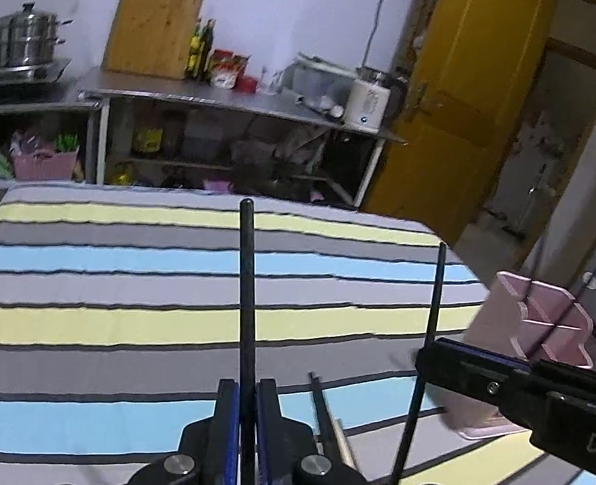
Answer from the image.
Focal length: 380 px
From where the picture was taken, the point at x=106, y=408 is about 9 inches away.
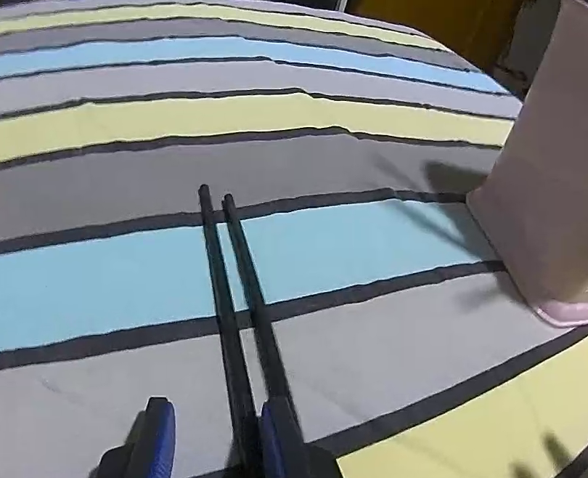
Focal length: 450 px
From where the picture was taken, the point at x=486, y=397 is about 6 inches away.
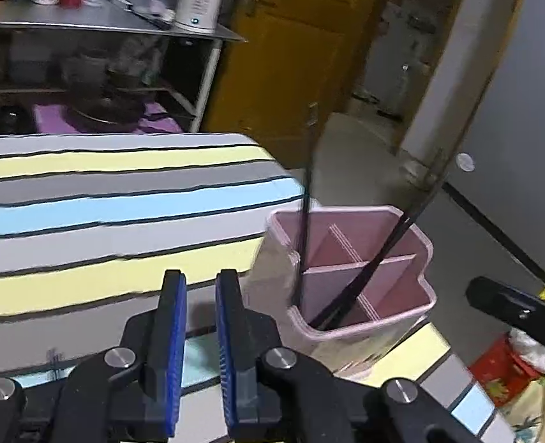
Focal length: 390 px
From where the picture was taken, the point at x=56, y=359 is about 10 inches away.
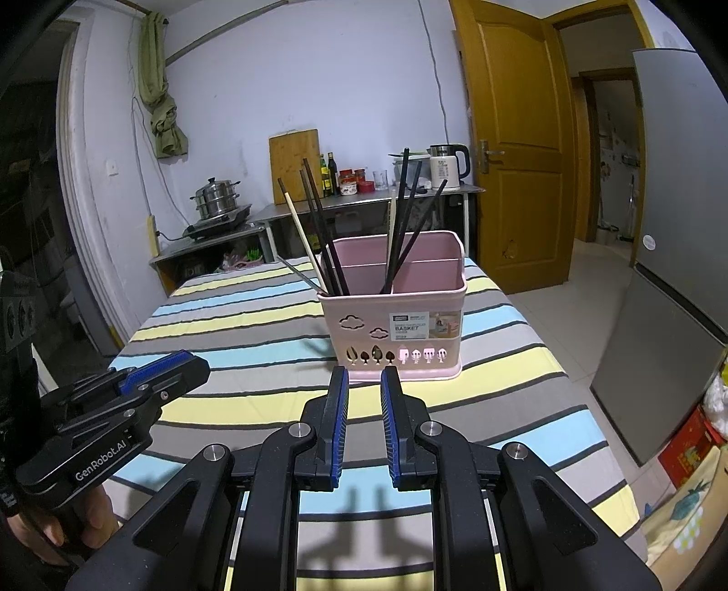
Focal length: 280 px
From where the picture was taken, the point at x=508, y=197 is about 54 inches away.
